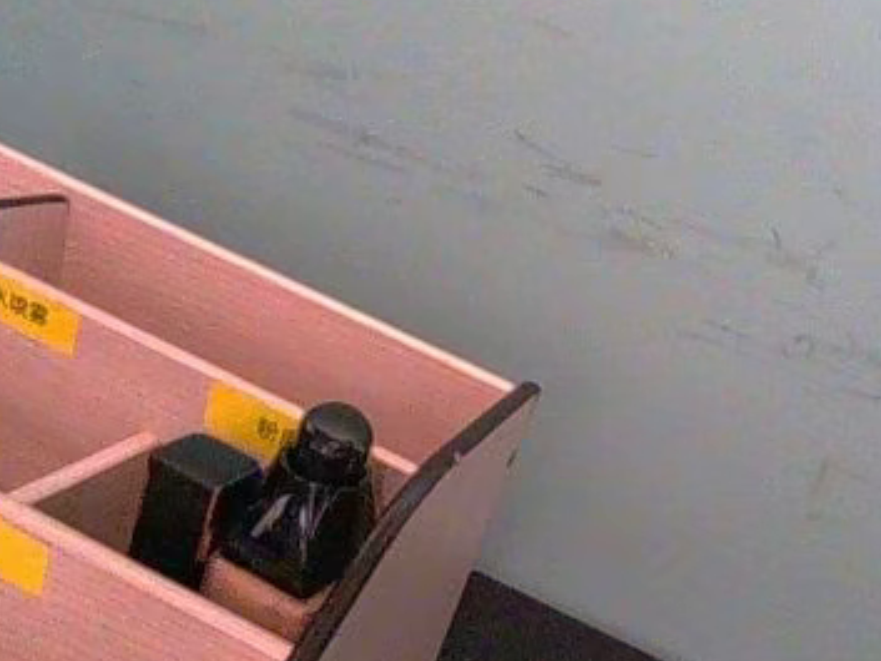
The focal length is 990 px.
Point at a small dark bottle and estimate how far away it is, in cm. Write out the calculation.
Location: (308, 522)
Opposite edges: (270, 579), (366, 422)
Size in the image = √((366 - 270)² + (579 - 422)²) = 184 px
Real size ≈ 4.1 cm
Distance = focal length · real size / size in the image = 990 · 4.1 / 184 = 22.1 cm
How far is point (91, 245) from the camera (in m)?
0.316
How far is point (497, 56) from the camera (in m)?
0.381
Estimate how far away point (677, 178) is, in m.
0.379
